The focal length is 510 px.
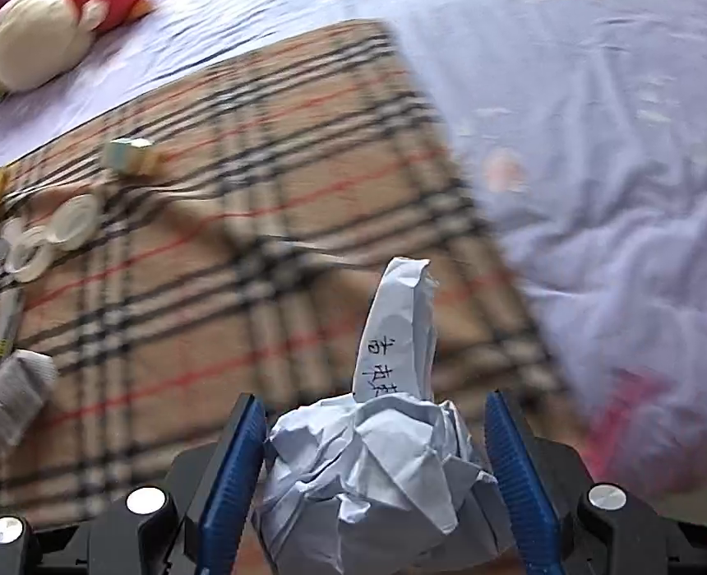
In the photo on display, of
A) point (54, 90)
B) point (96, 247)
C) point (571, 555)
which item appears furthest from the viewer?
point (54, 90)

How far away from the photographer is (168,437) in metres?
0.212

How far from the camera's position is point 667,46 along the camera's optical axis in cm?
65.3

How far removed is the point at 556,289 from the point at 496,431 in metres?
0.427

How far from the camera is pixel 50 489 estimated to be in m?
0.208

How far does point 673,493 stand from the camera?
432 mm

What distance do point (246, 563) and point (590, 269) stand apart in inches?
17.79

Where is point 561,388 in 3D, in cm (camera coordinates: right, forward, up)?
(8.1, 18.5, -4.0)

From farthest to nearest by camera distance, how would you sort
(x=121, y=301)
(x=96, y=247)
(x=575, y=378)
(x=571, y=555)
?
1. (x=575, y=378)
2. (x=96, y=247)
3. (x=121, y=301)
4. (x=571, y=555)

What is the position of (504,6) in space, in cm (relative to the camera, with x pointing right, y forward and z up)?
(27.3, 79.8, 51.8)

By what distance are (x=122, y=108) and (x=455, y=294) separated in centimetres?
33.9

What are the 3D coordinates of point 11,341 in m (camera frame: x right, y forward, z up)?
(-0.217, 0.266, -0.035)

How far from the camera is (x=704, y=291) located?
0.439 m

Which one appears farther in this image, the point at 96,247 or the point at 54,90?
the point at 54,90

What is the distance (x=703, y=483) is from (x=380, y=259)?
0.489 meters

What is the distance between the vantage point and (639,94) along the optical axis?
61.5 cm

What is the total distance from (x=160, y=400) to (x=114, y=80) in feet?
3.292

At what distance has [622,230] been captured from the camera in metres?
0.510

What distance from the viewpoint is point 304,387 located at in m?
0.211

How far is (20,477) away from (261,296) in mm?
169

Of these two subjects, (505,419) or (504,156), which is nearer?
(505,419)

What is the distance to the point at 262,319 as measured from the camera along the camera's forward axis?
0.234 meters

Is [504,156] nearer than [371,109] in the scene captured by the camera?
No
